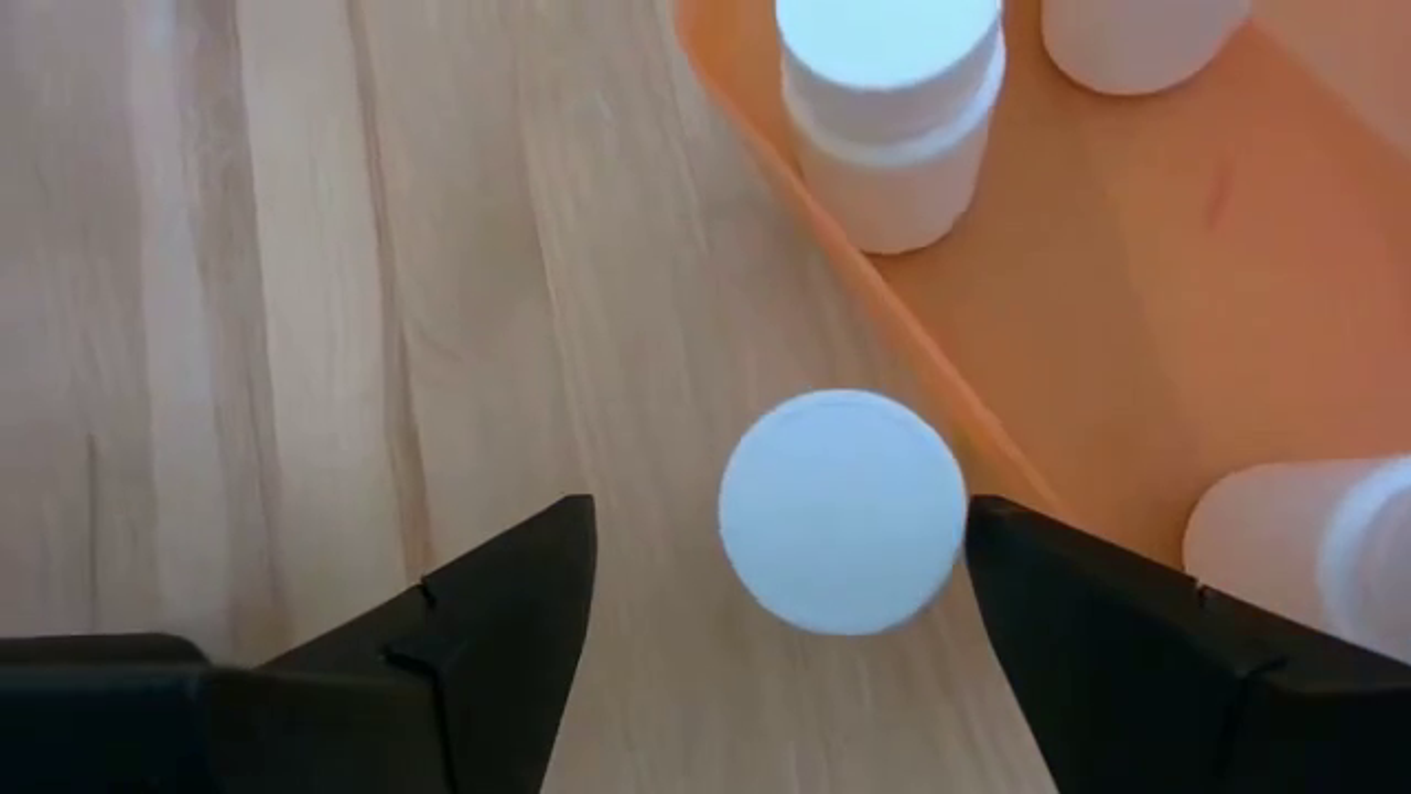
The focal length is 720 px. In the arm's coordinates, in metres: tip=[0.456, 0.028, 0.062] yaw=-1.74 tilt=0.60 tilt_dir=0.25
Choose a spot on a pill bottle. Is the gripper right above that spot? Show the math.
Pill bottle: at (843, 512)
Going straight down, the gripper lands at: (779, 519)
Gap right in the picture ~ 0.011 m
Gap up in the picture ~ 0.001 m
Picture right, in the arm's axes = (cos(yaw), sin(yaw)) = (cos(-1.74), sin(-1.74)) = (-0.168, -0.986)
Picture up, in the arm's axes = (-sin(yaw), cos(yaw)) = (0.986, -0.168)
Move = gap right * picture right + gap up * picture up = 0.011 * (-0.168, -0.986) + 0.001 * (0.986, -0.168) = (-0.001, -0.011) m
Target = tip + move = (0.456, 0.028) + (-0.001, -0.011) = (0.455, 0.017) m
Length of the move = sqrt((-0.001)**2 + (-0.011)**2) = 0.011 m
Lined up (within 0.02 m)? 0.011 < 0.02, so yes
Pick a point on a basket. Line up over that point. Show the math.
Basket: at (1147, 290)
Going straight down, the gripper lands at: (779, 519)
Gap right in the picture ~ 0.074 m
Gap up in the picture ~ 0.052 m
Picture right, in the arm's axes = (cos(yaw), sin(yaw)) = (cos(-1.74), sin(-1.74)) = (-0.168, -0.986)
Picture up, in the arm's axes = (-sin(yaw), cos(yaw)) = (0.986, -0.168)
Move = gap right * picture right + gap up * picture up = 0.074 * (-0.168, -0.986) + 0.052 * (0.986, -0.168) = (0.039, -0.082) m
Target = tip + move = (0.456, 0.028) + (0.039, -0.082) = (0.495, -0.054) m
Length of the move = sqrt(0.039**2 + (-0.082)**2) = 0.091 m
Lined up before the move (within 0.02 m)? 0.091 >= 0.02, so no
